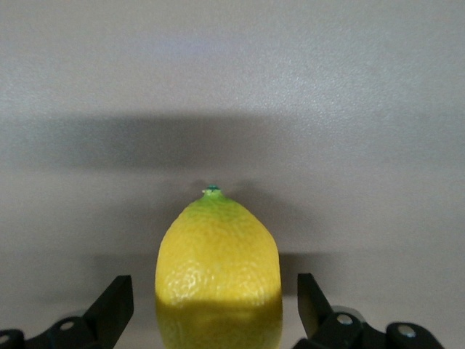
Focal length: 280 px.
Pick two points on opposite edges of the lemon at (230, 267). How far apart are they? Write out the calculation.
Real size ~ 5.4 cm
Opposite edges: (156, 267), (279, 267)
Size in the image = 279 - 156 = 123 px
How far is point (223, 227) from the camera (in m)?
0.12
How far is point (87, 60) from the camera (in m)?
0.15
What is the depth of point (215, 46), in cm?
14.5
